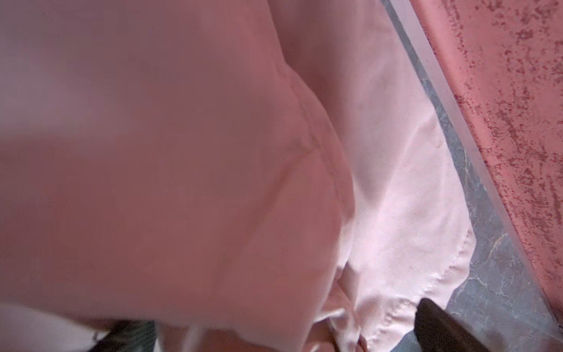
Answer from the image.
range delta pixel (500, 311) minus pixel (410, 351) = 115 millimeters
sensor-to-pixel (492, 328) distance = 330 millimeters
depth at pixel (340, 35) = 115 millimeters
